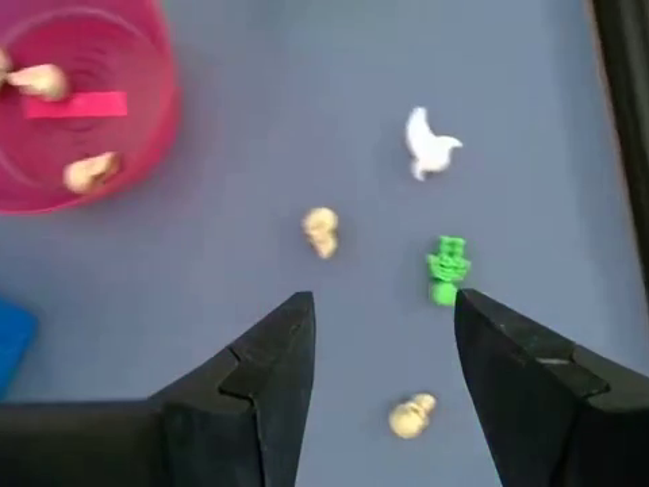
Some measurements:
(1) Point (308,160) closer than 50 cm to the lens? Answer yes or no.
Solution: yes
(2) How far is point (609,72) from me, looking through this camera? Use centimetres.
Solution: 22.7 cm
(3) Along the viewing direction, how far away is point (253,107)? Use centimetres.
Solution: 22.6 cm
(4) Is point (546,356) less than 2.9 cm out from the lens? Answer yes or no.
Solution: no
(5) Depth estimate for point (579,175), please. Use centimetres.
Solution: 22.8 cm
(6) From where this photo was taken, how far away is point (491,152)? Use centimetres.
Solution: 22.7 cm
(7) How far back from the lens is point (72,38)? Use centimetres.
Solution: 22.2 cm
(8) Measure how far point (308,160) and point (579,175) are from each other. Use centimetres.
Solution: 14.3 cm
